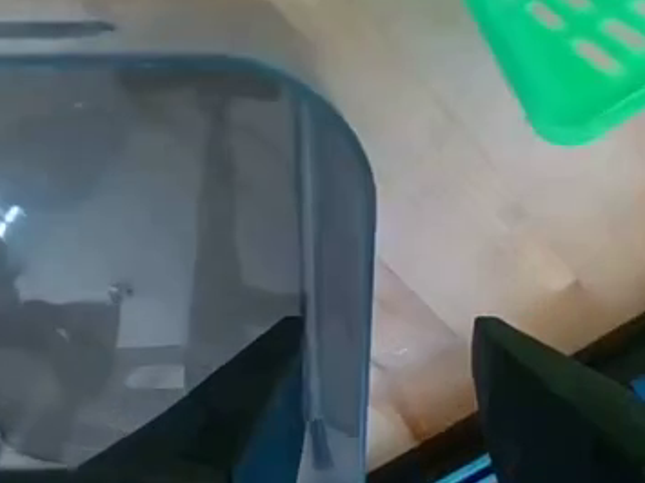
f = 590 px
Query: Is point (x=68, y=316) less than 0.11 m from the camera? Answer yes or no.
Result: no
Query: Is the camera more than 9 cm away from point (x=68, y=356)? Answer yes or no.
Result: yes
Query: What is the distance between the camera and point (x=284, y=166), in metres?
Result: roughly 0.169 m
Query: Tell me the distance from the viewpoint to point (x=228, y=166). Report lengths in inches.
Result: roughly 6.7 in
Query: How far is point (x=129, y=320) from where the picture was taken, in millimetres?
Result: roughly 199 mm
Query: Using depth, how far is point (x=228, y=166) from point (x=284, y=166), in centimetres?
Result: roughly 1.6 cm
